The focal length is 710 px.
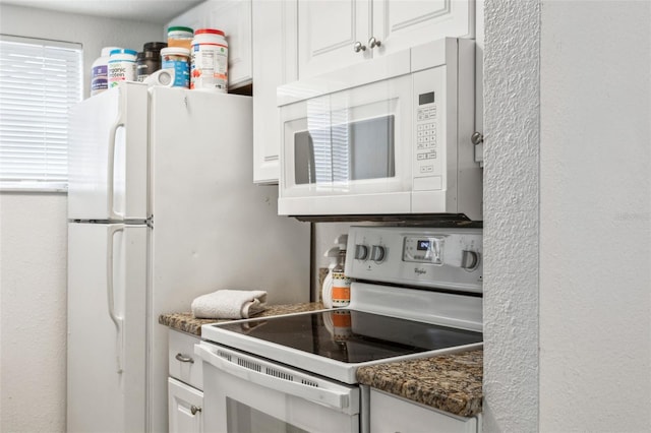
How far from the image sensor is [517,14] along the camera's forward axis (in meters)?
1.23

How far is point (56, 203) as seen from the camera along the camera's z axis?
314 centimetres

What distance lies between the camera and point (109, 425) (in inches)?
103

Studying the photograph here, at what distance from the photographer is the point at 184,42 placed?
2814 millimetres

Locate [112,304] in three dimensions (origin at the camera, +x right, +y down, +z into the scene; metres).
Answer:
(-0.77, 0.32, 2.55)

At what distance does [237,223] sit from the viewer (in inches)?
105

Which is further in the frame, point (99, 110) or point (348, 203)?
point (99, 110)

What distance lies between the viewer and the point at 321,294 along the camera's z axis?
2.73 m

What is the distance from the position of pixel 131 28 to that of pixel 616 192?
2.73m

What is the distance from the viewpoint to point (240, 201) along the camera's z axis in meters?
2.69

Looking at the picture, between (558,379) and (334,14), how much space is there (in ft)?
4.49

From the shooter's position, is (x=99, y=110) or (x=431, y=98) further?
(x=99, y=110)

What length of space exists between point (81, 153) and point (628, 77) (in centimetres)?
227

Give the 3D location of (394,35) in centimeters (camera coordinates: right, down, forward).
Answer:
(19, -50, 194)

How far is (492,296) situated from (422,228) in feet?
2.88

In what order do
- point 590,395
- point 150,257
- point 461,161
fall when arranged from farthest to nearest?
point 150,257 → point 461,161 → point 590,395

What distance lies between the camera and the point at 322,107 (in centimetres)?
215

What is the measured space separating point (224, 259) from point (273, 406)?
961 millimetres

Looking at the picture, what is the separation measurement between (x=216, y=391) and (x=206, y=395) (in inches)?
2.9

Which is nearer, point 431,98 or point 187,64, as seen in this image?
point 431,98

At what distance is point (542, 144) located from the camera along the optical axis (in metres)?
1.19

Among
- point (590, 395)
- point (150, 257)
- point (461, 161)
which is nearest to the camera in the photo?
point (590, 395)

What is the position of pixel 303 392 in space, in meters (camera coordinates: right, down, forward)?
(-0.05, 0.41, 1.63)
